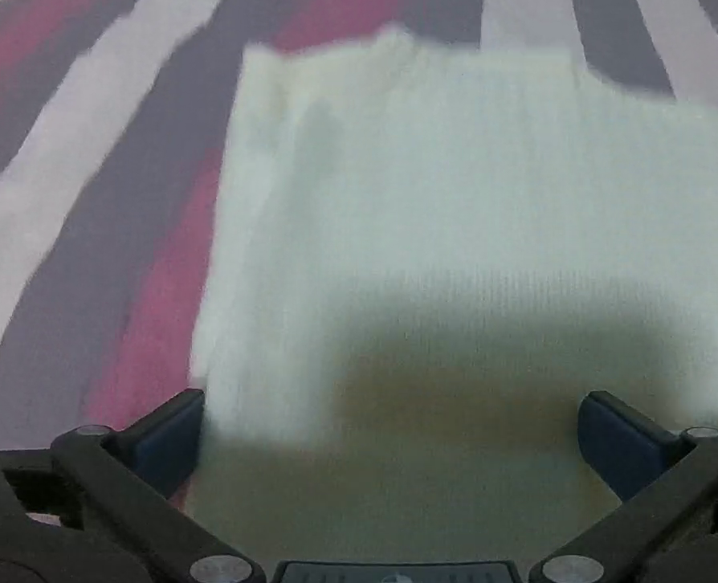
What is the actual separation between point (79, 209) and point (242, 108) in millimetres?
73

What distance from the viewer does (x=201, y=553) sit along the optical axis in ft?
0.22

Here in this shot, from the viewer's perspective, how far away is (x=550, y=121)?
23.3cm

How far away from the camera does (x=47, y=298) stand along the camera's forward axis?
0.605ft

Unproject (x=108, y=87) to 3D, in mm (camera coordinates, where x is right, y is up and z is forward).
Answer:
(-121, 95, 257)

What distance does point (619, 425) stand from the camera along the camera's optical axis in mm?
118

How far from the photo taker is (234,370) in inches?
6.36

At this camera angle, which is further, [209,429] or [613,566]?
[209,429]

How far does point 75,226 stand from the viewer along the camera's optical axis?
7.99 inches

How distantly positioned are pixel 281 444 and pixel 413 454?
0.111 feet

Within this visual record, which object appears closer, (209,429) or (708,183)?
(209,429)

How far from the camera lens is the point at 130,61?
0.885 feet

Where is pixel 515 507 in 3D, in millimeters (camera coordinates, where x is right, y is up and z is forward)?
(38, -55, 140)

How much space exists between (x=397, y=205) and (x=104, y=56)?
0.19 m

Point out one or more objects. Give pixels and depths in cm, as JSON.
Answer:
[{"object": "pale cream ribbed knit garment", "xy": [527, 213], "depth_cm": 20.0}]

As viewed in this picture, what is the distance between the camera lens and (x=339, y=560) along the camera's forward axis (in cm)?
13.3

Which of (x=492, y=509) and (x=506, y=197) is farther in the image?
(x=506, y=197)

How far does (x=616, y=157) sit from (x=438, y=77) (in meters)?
0.08
